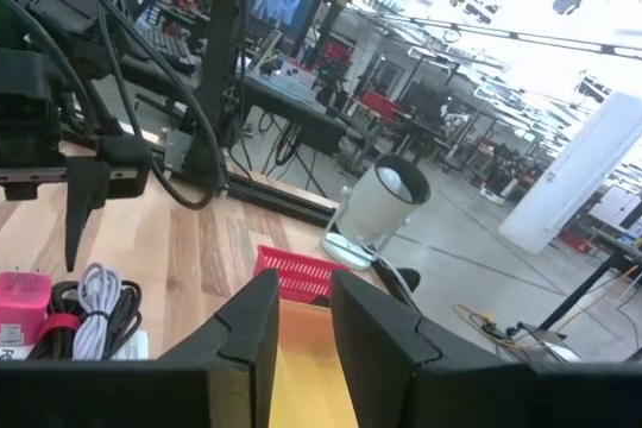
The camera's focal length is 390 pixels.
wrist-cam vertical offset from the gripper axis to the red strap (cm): down by 10.7
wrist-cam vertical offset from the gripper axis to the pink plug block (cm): down by 8.5
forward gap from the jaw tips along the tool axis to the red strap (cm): 13.0
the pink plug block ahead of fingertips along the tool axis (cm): 12.5
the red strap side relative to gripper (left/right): left
